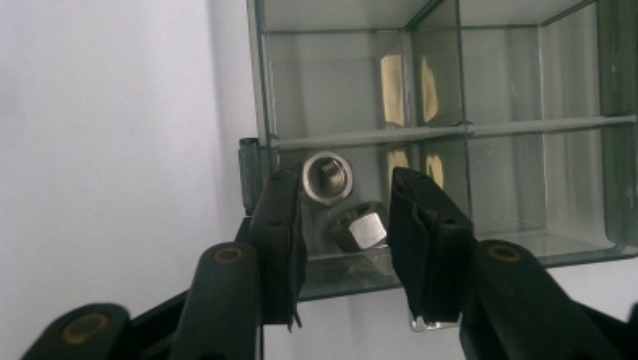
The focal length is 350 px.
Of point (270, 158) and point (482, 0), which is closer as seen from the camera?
point (270, 158)

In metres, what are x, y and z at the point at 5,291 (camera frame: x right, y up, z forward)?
(-0.120, -0.043, 0.134)

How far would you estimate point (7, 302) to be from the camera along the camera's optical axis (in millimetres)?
135

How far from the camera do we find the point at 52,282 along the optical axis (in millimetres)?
136

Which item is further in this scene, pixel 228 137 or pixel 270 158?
pixel 228 137

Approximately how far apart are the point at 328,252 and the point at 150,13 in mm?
120

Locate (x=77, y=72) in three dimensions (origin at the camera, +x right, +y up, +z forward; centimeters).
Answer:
(-9.3, 4.2, 13.3)

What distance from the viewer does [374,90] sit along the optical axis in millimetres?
149

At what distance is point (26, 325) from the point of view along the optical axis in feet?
0.446

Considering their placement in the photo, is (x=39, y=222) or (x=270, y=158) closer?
(x=270, y=158)

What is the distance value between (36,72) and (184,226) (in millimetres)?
80

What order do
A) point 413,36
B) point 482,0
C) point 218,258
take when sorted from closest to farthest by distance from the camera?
point 218,258 → point 482,0 → point 413,36

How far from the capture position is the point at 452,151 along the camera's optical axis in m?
0.122

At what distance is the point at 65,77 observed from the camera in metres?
0.133

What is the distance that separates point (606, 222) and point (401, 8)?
0.377ft

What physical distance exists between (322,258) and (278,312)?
0.078 metres

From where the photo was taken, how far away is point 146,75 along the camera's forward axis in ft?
0.450

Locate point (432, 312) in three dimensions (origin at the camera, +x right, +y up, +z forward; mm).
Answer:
(24, -28, 75)

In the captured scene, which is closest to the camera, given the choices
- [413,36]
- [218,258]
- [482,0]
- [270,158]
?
[218,258]

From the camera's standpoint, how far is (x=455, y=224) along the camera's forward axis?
0.071 metres

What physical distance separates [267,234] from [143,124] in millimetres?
96

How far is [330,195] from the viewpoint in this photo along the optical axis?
14.5 cm

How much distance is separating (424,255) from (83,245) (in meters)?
0.131
